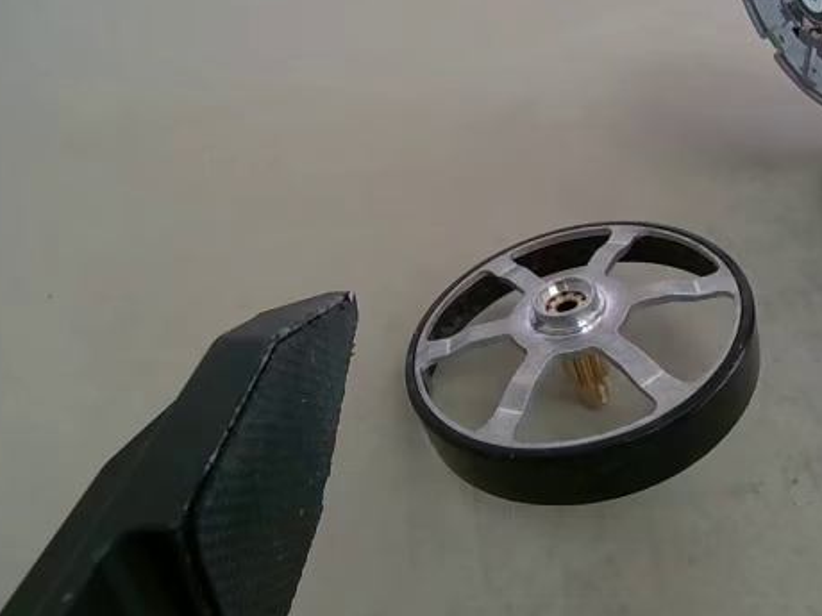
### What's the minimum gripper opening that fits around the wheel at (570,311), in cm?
Roughly 7.6cm

